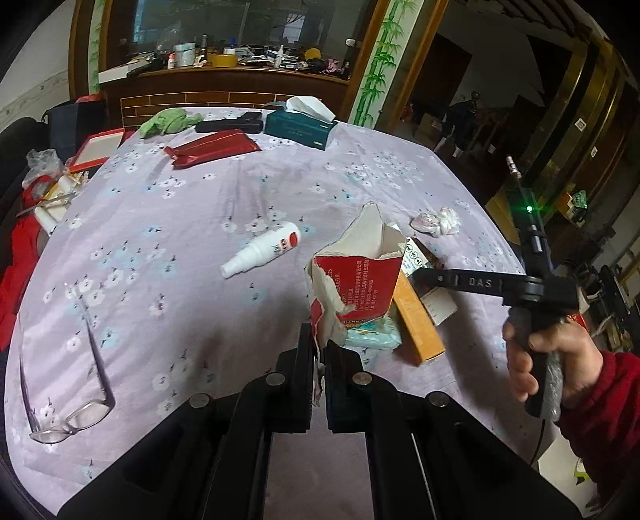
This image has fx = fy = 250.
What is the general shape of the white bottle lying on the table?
The white bottle is roughly cylindrical with a narrower end.
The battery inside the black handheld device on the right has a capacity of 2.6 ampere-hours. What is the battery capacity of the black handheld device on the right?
2.6 ampere-hours
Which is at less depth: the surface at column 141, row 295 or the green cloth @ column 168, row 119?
surface at column 141, row 295
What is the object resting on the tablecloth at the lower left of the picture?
It is a pair of eyeglasses.
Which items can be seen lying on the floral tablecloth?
A green cloth, a red pouch, a teal tissue box, a white bottle, a torn red and white box, a crumpled white wad and a pair of glasses are among the items on it.
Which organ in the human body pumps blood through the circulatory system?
The heart
